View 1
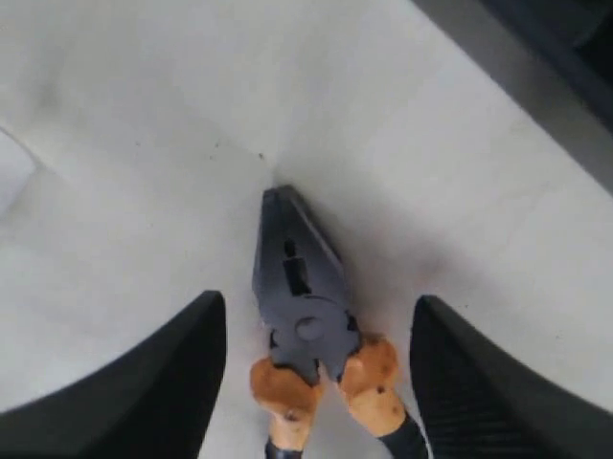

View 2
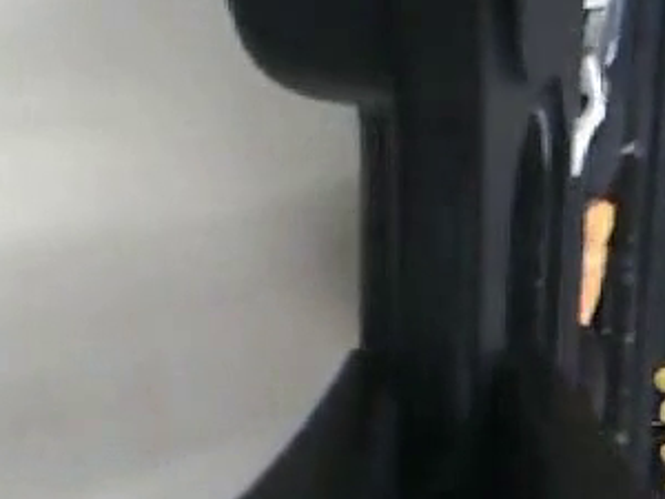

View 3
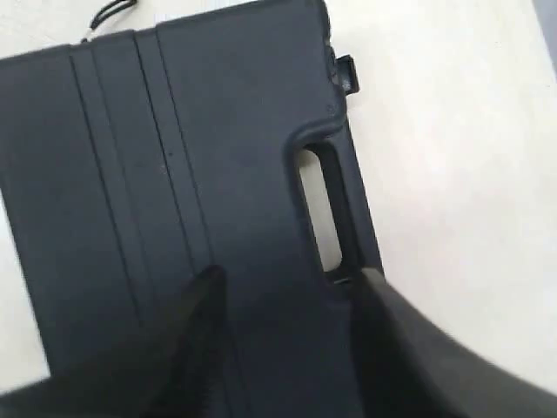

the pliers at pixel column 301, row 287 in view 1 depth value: 129 mm
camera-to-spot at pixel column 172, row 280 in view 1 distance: 142 mm
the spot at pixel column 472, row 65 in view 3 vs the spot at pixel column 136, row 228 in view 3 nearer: the spot at pixel column 136, row 228 in view 3
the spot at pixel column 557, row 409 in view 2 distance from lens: 102 mm
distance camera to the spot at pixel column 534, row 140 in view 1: 120 mm
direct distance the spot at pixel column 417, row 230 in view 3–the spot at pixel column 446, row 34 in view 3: 170 mm
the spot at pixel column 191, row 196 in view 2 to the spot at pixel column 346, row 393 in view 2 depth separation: 172 mm
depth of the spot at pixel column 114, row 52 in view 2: 259 mm
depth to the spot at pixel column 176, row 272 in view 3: 256 mm
